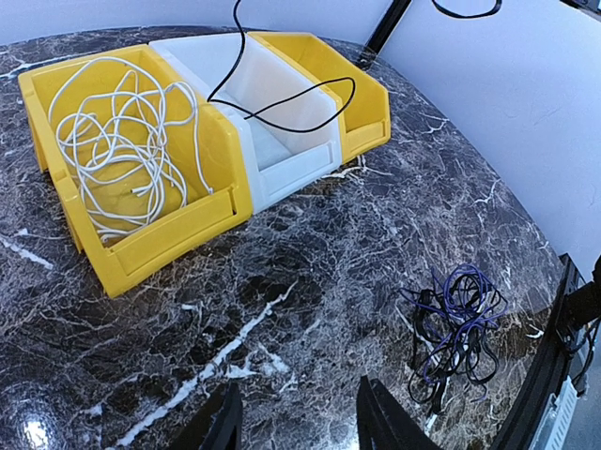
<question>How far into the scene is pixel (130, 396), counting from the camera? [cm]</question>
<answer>about 15.9 cm</answer>
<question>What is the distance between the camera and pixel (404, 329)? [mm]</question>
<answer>about 264 mm</answer>
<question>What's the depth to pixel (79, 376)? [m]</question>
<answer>about 0.152 m</answer>
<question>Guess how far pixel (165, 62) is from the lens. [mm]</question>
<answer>about 231 mm</answer>
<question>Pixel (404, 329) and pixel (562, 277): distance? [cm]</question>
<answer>about 46.8 cm</answer>
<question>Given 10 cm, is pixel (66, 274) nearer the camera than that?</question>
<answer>no</answer>
